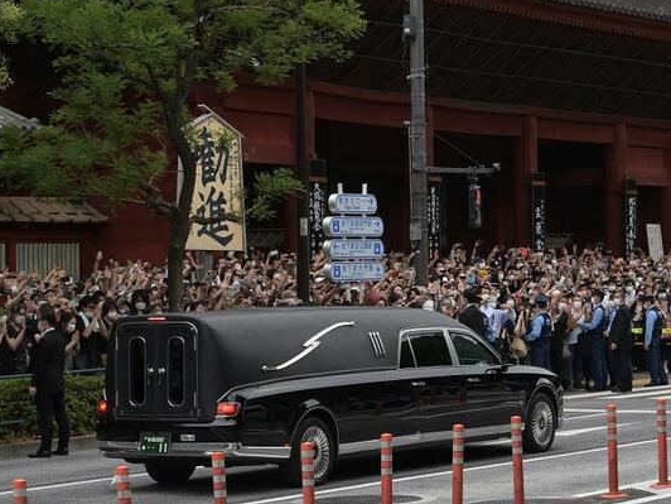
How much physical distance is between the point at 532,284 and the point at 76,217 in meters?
9.28

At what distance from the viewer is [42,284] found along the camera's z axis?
23451 mm

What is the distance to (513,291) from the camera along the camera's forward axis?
31.4 metres

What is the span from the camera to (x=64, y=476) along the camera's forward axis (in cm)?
1711

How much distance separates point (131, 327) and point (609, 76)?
31.2 metres

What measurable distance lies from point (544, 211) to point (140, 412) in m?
28.8

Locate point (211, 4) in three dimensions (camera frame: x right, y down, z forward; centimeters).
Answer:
(-170, -339, 2187)

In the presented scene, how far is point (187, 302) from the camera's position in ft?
77.8

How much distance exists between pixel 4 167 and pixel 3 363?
2902mm

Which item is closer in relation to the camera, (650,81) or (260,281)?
(260,281)

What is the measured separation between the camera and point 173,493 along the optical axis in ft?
50.1

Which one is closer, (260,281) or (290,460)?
(290,460)

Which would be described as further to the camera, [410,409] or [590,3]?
[590,3]

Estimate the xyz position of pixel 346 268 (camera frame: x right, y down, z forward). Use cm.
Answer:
(18, 28, 2692)

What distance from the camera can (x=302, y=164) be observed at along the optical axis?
2512cm

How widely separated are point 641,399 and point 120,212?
12.0 meters

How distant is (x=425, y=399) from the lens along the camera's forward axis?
16616mm

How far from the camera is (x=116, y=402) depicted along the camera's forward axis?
1571cm

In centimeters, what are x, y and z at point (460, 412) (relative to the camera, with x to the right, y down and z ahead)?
(135, 172, 1705)

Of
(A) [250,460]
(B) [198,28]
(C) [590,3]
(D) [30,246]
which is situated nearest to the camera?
(A) [250,460]

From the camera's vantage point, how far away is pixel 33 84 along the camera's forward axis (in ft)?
110

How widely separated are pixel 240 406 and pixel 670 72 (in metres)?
33.8

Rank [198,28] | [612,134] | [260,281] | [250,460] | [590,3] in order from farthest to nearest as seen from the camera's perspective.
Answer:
[612,134] > [590,3] > [260,281] > [198,28] > [250,460]
